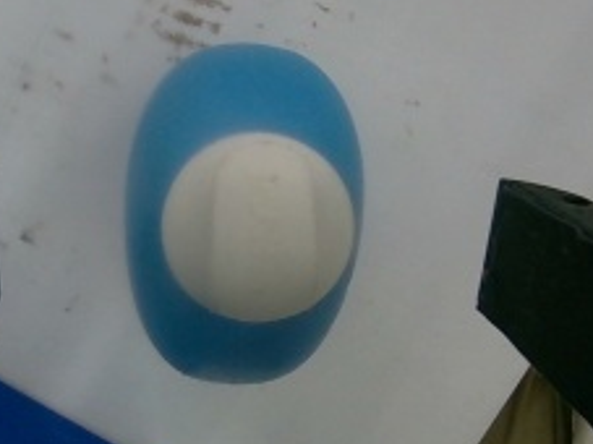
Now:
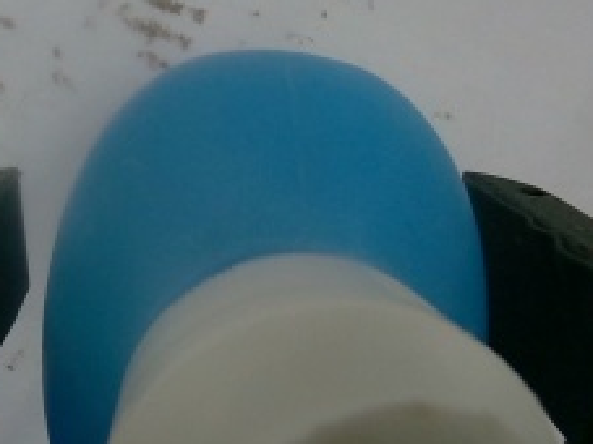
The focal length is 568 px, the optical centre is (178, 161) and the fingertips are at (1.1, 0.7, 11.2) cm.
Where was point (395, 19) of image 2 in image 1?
[372, 27]
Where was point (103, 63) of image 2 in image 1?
[140, 66]
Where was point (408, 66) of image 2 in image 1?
[383, 64]
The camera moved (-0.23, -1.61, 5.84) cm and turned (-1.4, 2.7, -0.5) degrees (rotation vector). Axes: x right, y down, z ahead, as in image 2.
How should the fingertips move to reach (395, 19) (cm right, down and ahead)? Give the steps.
Same point in image 1: (372, 27)
Lens distortion: small
Corrected for the turn = (372, 27) rotated by (1.4, -2.7, 0.5) degrees = (345, 16)
Shift in x = 345 - 395 = -50 px
Pixels from centre = 345 - 178 = 167 px
Depth = (focal length * move right - pixels from centre * move ahead) / shift = (568 * (-0.23) - 167 * 5.84) / (-50) = (-130.64 - 975.28) / (-50) = -1105.92 / (-50) = 22.1 cm
Right of the camera = (x - centre x) * depth / focal length = (395 - 178) * 22.1 / 568 = 8.4 cm
Down from the camera = (y - centre y) * depth / focal length = (19 - 161) * 22.1 / 568 = -5.5 cm
From the fingertips = (right, down, depth) - fingertips = (8.4, -5.5, 22.1) - (1.1, 0.7, 11.2) = (7.3, -6.2, 10.9) cm
Between the fingers? no
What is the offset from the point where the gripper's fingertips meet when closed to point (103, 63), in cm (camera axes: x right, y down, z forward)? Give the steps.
Same point in image 1: (140, 66)
Lens distortion: small
Corrected for the turn = (140, 66) rotated by (1.4, -2.7, 0.5) degrees = (114, 51)
Shift in y = 51 - 63 = -12 px
Pixels from centre = 51 - 161 = -110 px
Depth = (focal length * move down - pixels from centre * move ahead) / shift = (568 * (-1.61) - (-110) * 5.84) / (-12) = (-914.48 - (-642.4)) / (-12) = -272.08 / (-12) = 22.7 cm
Right of the camera = (x - centre x) * depth / focal length = (103 - 178) * 22.7 / 568 = -3.0 cm
Down from the camera = (y - centre y) * depth / focal length = (63 - 161) * 22.7 / 568 = -3.9 cm
From the fingertips = (right, down, depth) - fingertips = (-3.0, -3.9, 22.7) - (1.1, 0.7, 11.2) = (-4.1, -4.6, 11.5) cm
Between the fingers? no
